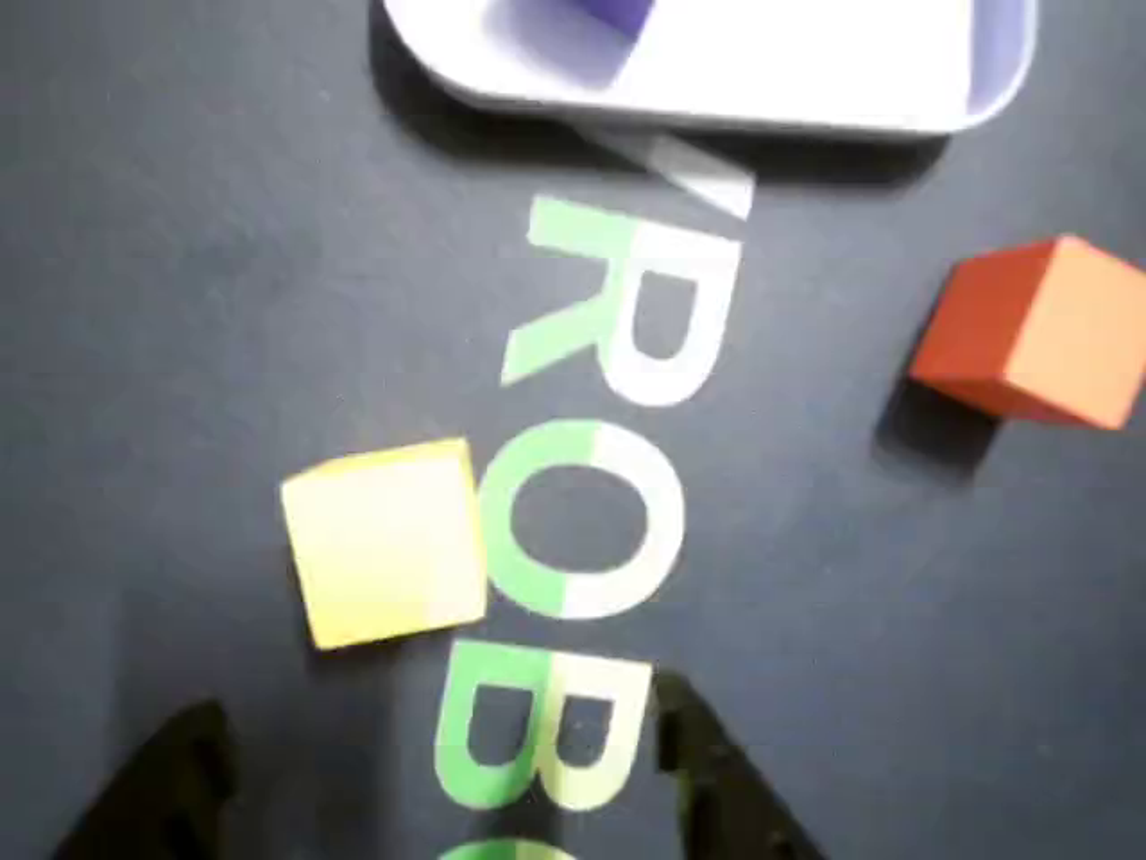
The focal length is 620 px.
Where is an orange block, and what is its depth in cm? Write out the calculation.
Pixel: (1039, 335)
Edges: (1021, 418), (1040, 242)
Apparent span = √((1040 - 1021)² + (418 - 242)²) = 177 px
True span ≈ 3.1 cm
Depth = focal length × true span / apparent span = 620 × 3.1 / 177 = 10.9 cm
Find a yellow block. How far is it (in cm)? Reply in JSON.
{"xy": [385, 538], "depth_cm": 9.0}
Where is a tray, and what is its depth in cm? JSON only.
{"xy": [806, 56], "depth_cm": 11.0}
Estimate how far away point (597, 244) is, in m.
0.111
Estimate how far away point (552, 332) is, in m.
0.112
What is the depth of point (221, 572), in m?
0.111
